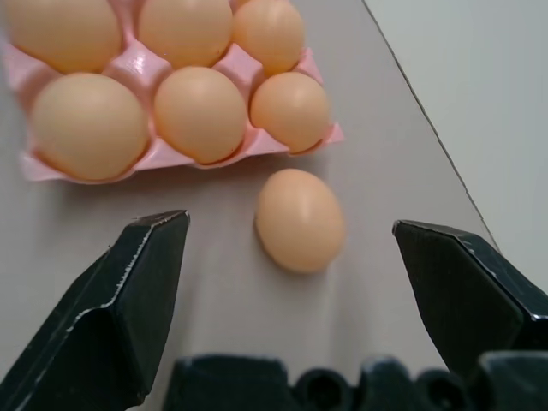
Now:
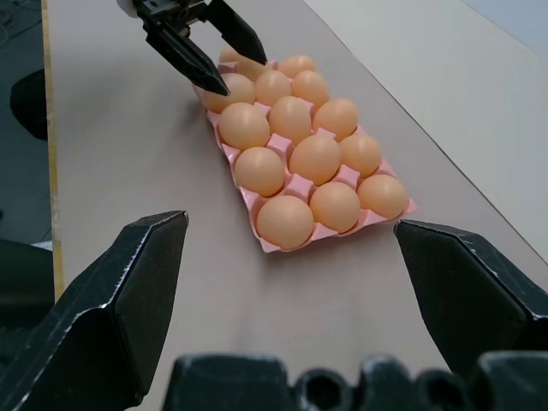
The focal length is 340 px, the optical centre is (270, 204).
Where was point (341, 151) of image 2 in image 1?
[233, 17]
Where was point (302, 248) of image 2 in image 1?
[141, 181]
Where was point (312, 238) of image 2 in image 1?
[139, 165]
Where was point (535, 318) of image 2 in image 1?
on the gripper
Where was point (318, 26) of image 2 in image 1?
out of view
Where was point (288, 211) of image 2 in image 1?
[85, 107]
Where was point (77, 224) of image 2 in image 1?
out of view
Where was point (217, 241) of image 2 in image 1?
out of view
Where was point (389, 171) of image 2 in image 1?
[312, 73]
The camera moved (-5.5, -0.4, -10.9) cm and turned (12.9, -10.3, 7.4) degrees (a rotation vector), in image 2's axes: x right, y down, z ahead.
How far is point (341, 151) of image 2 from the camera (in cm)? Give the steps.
Match in image 1: (233, 17)
Lens distortion: small
Corrected for the turn = (233, 17) rotated by (-12.9, 10.3, -7.4) degrees = (278, 110)
Shift in x = 278 - 341 = -63 px
Pixels from centre = 278 - 270 = 8 px
Depth = (focal length * move right - pixels from centre * move ahead) / shift = (340 * (-5.5) - 8 * (-10.9)) / (-63) = (-1870 - (-87.2)) / (-63) = -1782.8 / (-63) = 28.3 cm
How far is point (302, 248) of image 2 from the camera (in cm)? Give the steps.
Match in image 1: (141, 181)
Lens distortion: small
Corrected for the turn = (141, 181) rotated by (-12.9, 10.3, -7.4) degrees = (209, 270)
Shift in x = 209 - 302 = -93 px
Pixels from centre = 209 - 270 = -61 px
Depth = (focal length * move right - pixels from centre * move ahead) / shift = (340 * (-5.5) - (-61) * (-10.9)) / (-93) = (-1870 - 664.9) / (-93) = -2534.9 / (-93) = 27.3 cm
